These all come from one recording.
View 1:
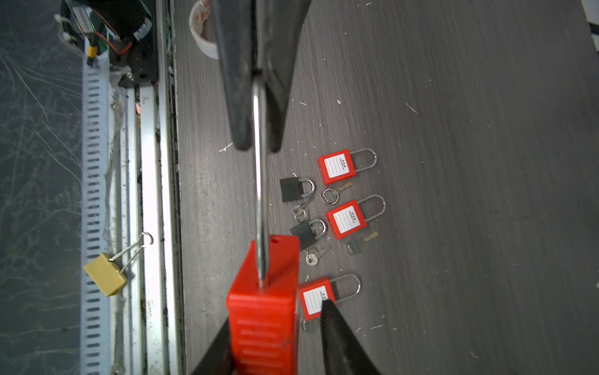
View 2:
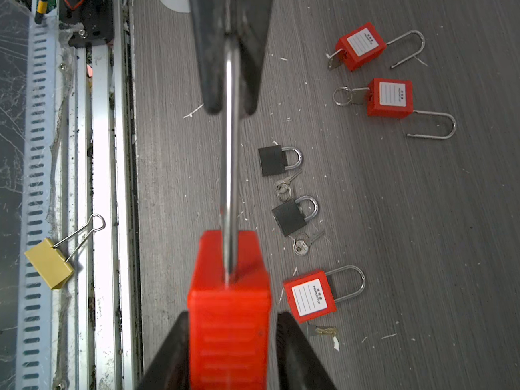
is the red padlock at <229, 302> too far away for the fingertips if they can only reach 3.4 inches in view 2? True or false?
false
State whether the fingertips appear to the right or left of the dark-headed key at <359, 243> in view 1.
left
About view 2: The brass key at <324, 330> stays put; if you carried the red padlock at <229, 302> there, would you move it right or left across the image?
right
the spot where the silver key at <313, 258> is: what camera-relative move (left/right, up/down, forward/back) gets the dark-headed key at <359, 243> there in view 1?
2.7 inches to the left / 0.7 inches down / 0.2 inches back
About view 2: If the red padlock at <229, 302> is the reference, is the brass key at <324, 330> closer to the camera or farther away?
farther
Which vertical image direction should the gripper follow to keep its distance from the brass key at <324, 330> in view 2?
up
